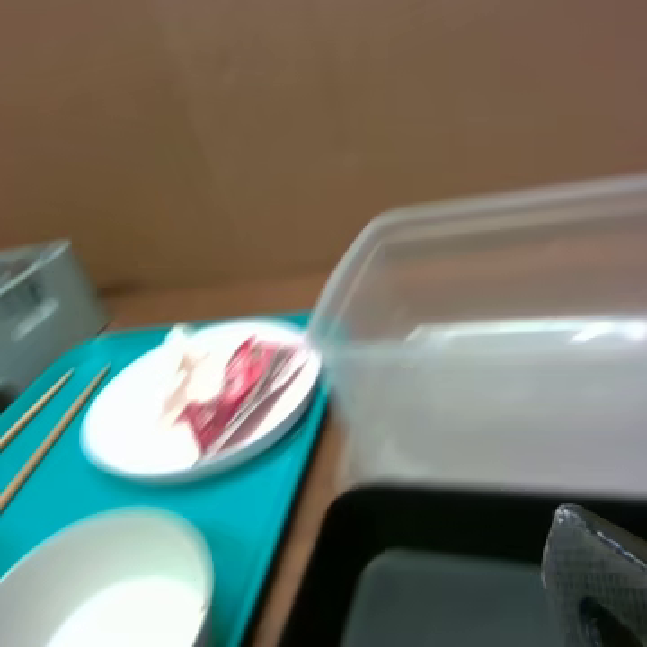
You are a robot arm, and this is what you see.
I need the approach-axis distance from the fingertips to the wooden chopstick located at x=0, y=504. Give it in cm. 25.4 centimetres
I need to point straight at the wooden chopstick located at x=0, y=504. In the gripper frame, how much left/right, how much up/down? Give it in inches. Left by 7.6 inches and down by 8.8 inches
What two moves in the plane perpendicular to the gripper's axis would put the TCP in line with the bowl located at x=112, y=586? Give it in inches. Left by 3.2 inches and down by 7.3 inches
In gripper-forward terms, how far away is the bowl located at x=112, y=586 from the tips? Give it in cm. 15.0 centimetres
